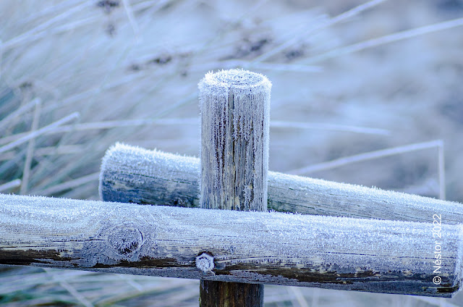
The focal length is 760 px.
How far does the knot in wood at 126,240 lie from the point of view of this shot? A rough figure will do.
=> 91 centimeters or so.
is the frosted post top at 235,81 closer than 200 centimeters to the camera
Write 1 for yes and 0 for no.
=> 1
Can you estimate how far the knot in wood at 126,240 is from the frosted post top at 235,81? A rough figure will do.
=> It's about 24 centimeters.
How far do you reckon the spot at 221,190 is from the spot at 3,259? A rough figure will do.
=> That's roughly 28 centimeters.
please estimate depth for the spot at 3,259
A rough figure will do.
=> Looks like 93 centimeters.
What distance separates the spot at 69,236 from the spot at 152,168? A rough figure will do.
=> Approximately 21 centimeters.
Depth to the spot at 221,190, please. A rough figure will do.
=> 97 centimeters from the camera.
